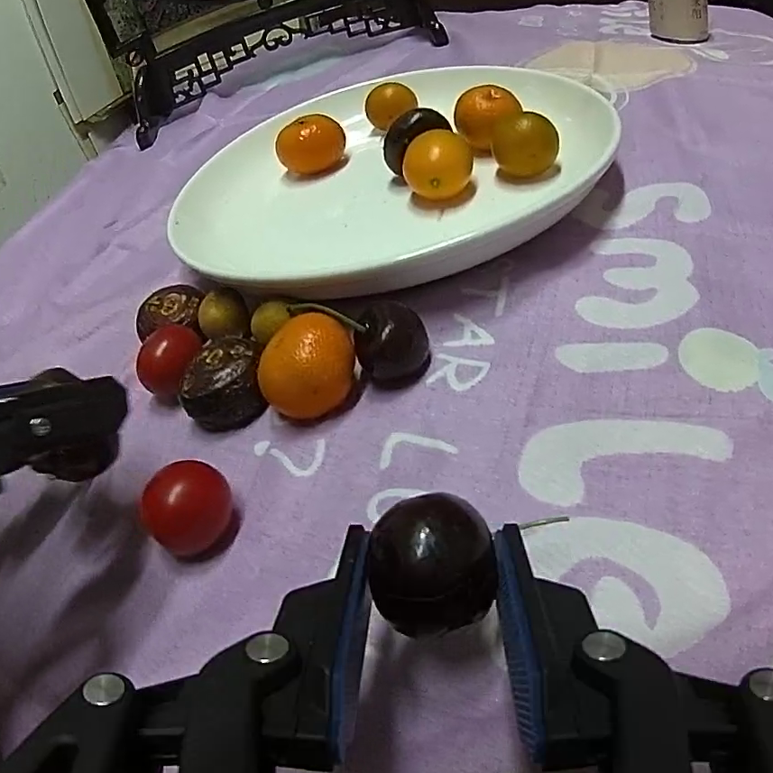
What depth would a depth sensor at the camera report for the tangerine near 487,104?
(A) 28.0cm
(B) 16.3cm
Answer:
(A) 28.0cm
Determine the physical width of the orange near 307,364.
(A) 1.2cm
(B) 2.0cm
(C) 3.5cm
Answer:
(C) 3.5cm
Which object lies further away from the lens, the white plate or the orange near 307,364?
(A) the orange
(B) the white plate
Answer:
(B) the white plate
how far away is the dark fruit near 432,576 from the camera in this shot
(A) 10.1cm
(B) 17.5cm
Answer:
(A) 10.1cm
